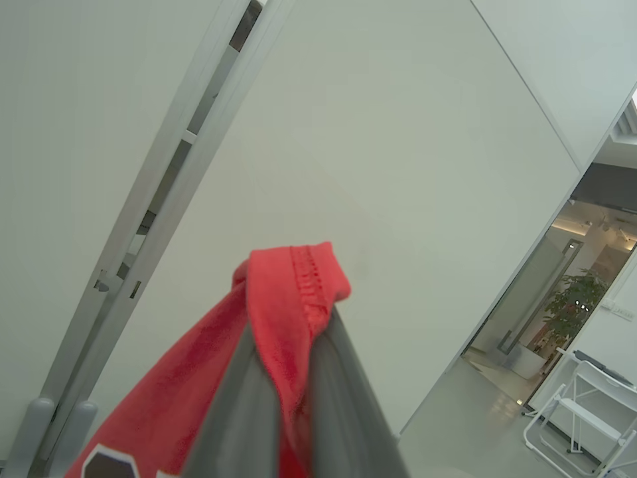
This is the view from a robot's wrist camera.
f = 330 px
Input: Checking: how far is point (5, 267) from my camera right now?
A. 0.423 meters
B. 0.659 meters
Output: A
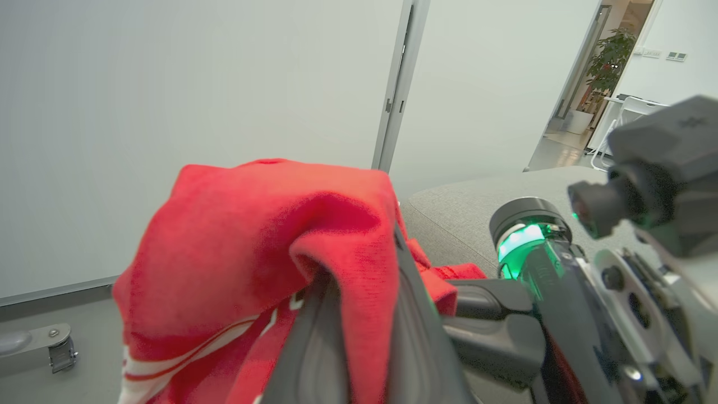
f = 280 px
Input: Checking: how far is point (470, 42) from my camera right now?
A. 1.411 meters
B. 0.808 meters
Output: B
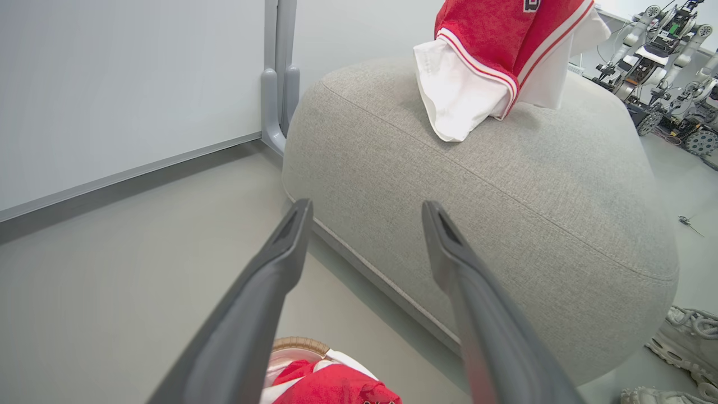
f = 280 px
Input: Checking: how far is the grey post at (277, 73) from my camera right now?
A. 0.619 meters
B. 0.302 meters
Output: A
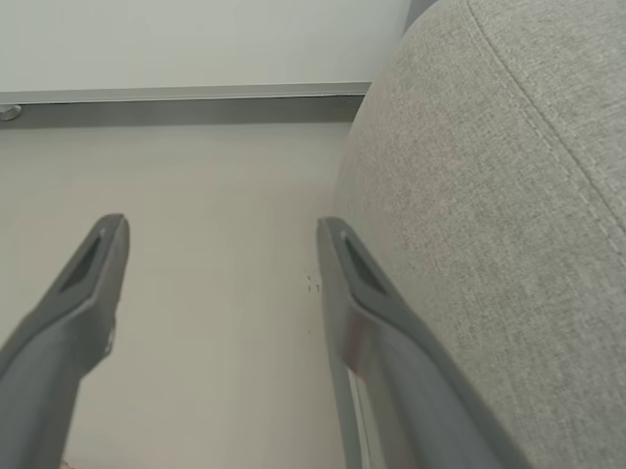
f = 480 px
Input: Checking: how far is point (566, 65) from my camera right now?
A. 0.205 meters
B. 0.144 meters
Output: A
